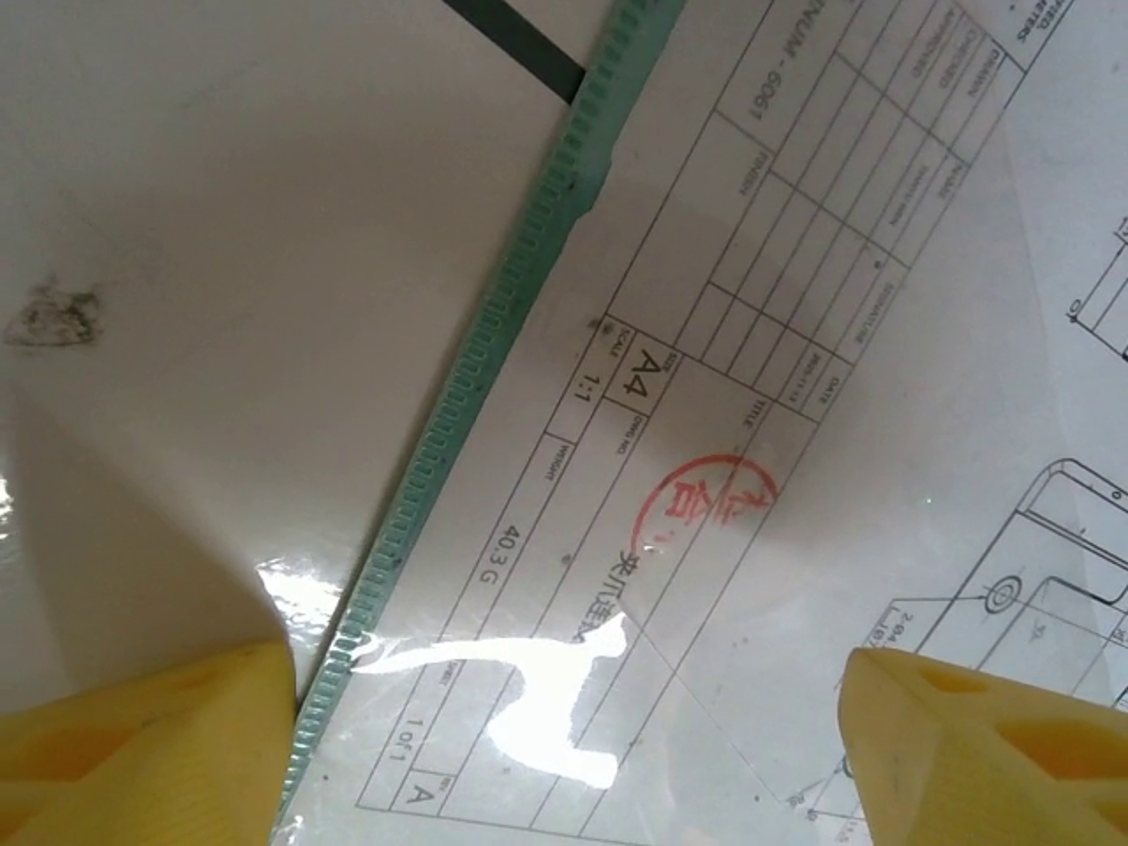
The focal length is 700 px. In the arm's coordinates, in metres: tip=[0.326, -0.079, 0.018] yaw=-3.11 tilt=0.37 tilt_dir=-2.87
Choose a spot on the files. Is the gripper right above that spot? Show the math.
Files: at (741, 529)
Going straight down, the gripper lands at: (545, 633)
Error right in the picture ≈ 0.031 m
Error up in the picture ≈ 0.012 m
Picture right, in the arm's axes = (cos(yaw), sin(yaw)) = (cos(-3.11), sin(-3.11)) = (-1.000, -0.032)
Picture up, in the arm's axes = (-sin(yaw), cos(yaw)) = (0.032, -1.000)
Move = error right * picture right + error up * picture up = 0.031 * (-1.000, -0.032) + 0.012 * (0.032, -1.000) = (-0.031, -0.013) m
Target = tip + move = (0.326, -0.079) + (-0.031, -0.013) = (0.295, -0.092) m
Length of the move = sqrt((-0.031)^2 + (-0.013)^2) = 0.034 m
Lined up (within 0.02 m)? 0.034 >= 0.02, so no
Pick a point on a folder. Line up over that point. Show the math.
Folder: at (512, 333)
Going straight down, the gripper lands at: (545, 633)
Error right in the picture ≈ -0.005 m
Error up in the picture ≈ 0.045 m
Picture right, in the arm's axes = (cos(yaw), sin(yaw)) = (cos(-3.11), sin(-3.11)) = (-1.000, -0.032)
Picture up, in the arm's axes = (-sin(yaw), cos(yaw)) = (0.032, -1.000)
Move = error right * picture right + error up * picture up = -0.005 * (-1.000, -0.032) + 0.045 * (0.032, -1.000) = (0.006, -0.045) m
Target = tip + move = (0.326, -0.079) + (0.006, -0.045) = (0.332, -0.124) m
Length of the move = sqrt(0.006^2 + (-0.045)^2) = 0.045 m
Lined up before moving (within 0.02 m)? 0.045 >= 0.02, so no
